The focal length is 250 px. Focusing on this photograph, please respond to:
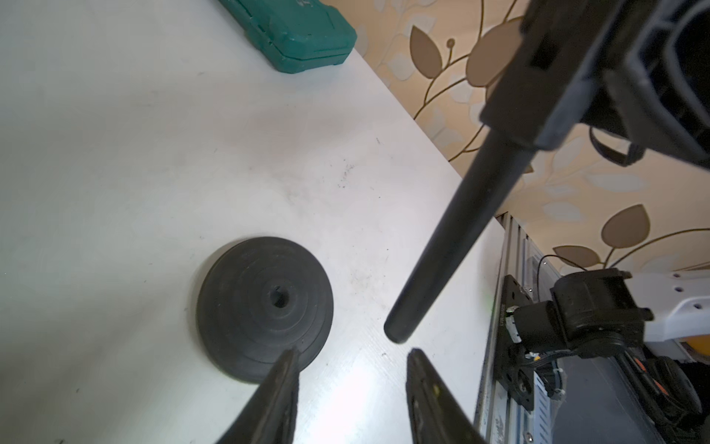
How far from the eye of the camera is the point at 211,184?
0.768 ft

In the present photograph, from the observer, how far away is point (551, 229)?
592mm

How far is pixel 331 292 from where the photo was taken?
0.239 m

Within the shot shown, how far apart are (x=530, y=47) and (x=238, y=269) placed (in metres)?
0.208

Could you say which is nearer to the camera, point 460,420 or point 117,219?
point 460,420

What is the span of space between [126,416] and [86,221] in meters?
0.124

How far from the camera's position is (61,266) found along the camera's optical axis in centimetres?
15.7

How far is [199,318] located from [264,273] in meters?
0.052

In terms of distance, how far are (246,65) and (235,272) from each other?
0.274 m

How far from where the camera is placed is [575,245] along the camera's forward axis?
58.2cm

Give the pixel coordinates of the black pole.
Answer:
[453, 237]

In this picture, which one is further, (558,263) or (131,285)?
(558,263)

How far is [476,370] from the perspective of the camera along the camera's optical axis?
315 millimetres

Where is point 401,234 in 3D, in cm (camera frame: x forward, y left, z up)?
(35.3, -6.7, -1.6)

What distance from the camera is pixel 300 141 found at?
1.064 feet

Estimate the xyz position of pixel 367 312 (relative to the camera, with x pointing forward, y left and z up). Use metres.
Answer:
(0.266, -0.015, -0.091)

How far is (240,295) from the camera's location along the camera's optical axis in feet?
0.622

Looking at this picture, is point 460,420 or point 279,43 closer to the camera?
point 460,420
